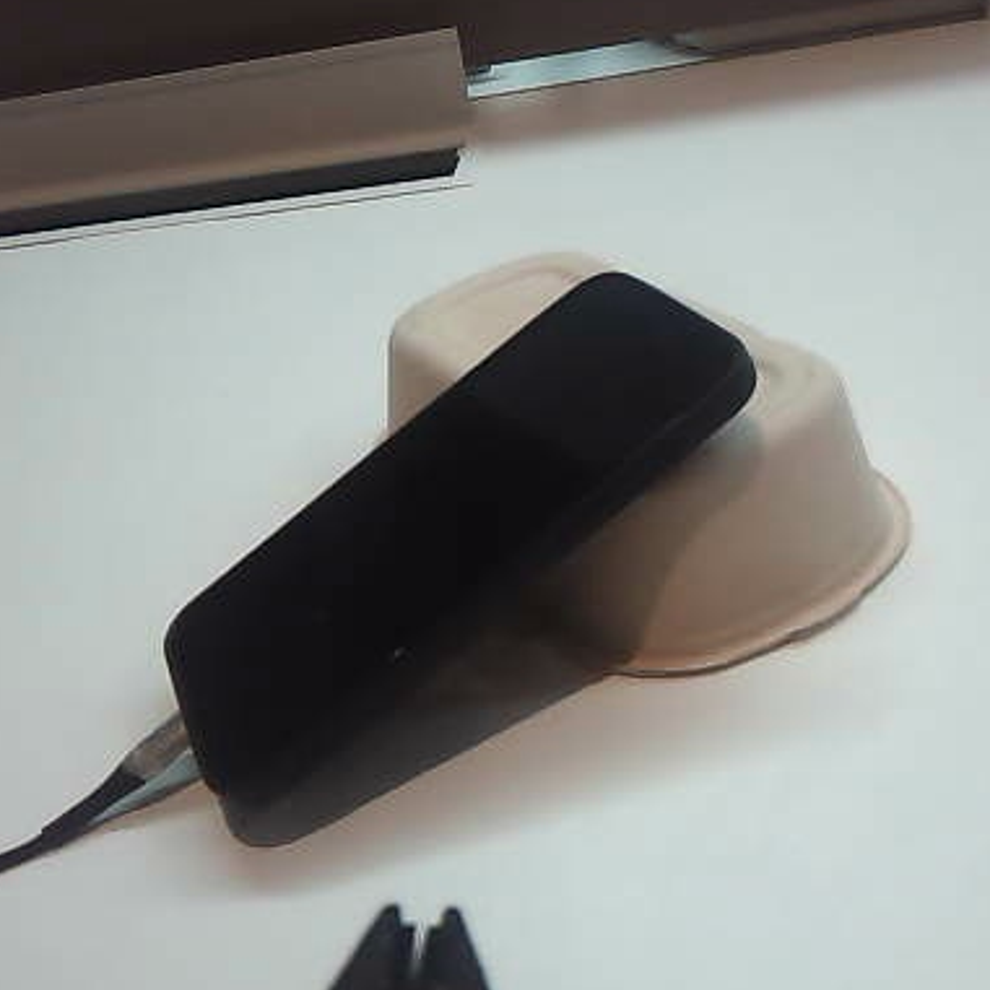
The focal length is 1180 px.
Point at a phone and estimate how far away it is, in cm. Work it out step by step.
Location: (297, 656)
Edges: (199, 761), (676, 302)
Apparent size = √((676 - 199)² + (761 - 302)²) = 662 px
Physical size ≈ 16.3 cm
Depth = focal length × physical size / apparent size = 1180 × 16.3 / 662 = 29.1 cm
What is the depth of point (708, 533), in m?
0.293
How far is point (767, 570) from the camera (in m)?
0.301
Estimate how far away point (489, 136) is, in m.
0.688
